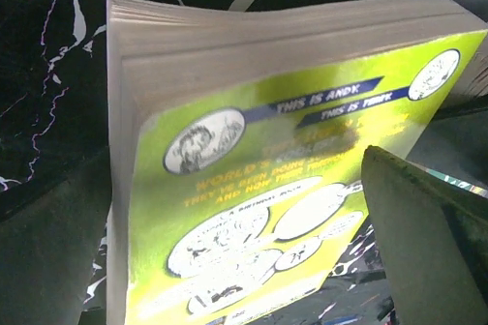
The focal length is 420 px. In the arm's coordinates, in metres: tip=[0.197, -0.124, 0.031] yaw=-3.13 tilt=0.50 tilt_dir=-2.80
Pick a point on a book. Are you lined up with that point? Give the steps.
Book: at (255, 95)
Where the gripper would land: (236, 153)
Error right in the image ≈ -0.004 m
Error up in the image ≈ 0.044 m
Image right, in the arm's axes = (cos(yaw), sin(yaw)) = (cos(-3.13), sin(-3.13)) = (-1.000, -0.012)
Image up, in the arm's axes = (-sin(yaw), cos(yaw)) = (0.012, -1.000)
Move = error right × image right + error up × image up = -0.004 × (-1.000, -0.012) + 0.044 × (0.012, -1.000) = (0.005, -0.044) m
New position = tip + move = (0.197, -0.124) + (0.005, -0.044) = (0.202, -0.168) m
Length of the move = √(0.005² + (-0.044)²) = 0.044 m
Lined up (within 0.02 m)? 0.044 ≥ 0.02, so no
